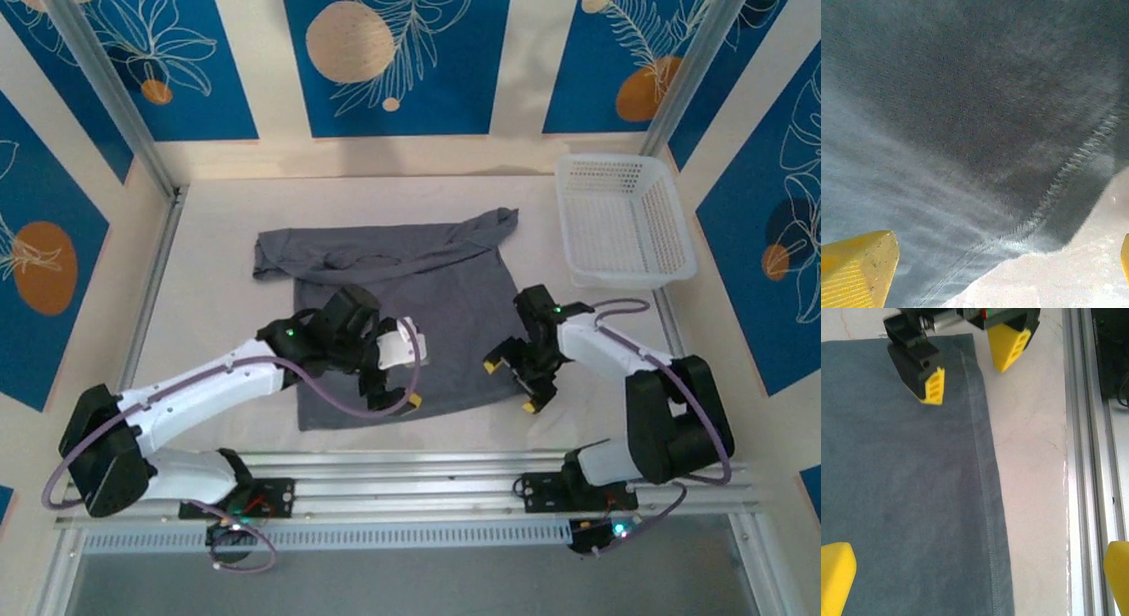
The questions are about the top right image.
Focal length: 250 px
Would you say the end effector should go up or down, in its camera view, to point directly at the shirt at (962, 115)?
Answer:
up
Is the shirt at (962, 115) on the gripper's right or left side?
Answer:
left
